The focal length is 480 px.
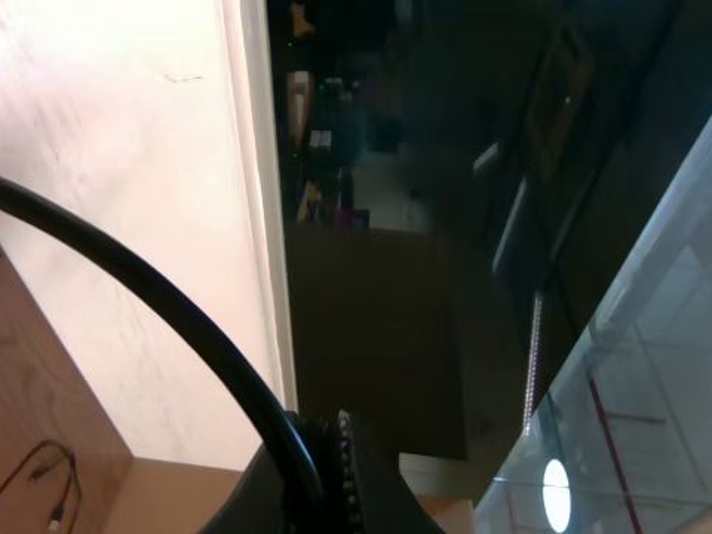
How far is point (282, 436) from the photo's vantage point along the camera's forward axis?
77 mm

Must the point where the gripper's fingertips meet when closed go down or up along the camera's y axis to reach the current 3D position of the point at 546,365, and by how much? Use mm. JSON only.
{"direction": "down", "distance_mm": 126}

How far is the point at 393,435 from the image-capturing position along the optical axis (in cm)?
99.7

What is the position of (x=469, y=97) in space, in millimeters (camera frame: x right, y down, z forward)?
(114, -172, 495)

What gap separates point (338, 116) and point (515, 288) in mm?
348

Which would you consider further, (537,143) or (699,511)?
(699,511)

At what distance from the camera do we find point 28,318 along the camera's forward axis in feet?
2.235

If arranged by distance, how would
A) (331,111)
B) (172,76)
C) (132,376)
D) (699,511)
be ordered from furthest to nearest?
1. (699,511)
2. (132,376)
3. (331,111)
4. (172,76)

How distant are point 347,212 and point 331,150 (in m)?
0.090

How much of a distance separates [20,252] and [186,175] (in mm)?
298

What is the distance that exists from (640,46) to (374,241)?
34.1 centimetres

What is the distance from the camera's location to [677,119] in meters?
0.503

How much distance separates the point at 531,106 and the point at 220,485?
3.243 ft

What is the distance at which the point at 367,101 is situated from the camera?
1.654ft

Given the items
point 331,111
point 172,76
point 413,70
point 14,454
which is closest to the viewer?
point 172,76

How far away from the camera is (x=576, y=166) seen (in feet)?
1.793

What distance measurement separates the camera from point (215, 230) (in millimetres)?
576

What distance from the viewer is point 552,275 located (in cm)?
66.2

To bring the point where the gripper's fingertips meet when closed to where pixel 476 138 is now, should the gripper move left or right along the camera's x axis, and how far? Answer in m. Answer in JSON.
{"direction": "right", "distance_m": 0.136}

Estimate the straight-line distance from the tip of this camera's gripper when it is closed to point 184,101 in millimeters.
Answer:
448

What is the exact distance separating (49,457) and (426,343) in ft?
2.126

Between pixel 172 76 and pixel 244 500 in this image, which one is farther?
pixel 172 76

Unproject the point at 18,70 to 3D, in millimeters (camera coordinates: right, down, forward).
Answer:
(-329, -192, 443)

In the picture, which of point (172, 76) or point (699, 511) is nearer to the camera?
point (172, 76)

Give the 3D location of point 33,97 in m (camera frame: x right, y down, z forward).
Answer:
(-0.326, -0.172, 0.461)

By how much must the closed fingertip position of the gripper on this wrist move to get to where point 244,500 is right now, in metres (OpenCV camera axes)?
(-0.007, -0.004, -0.035)

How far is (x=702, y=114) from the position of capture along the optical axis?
50.0cm
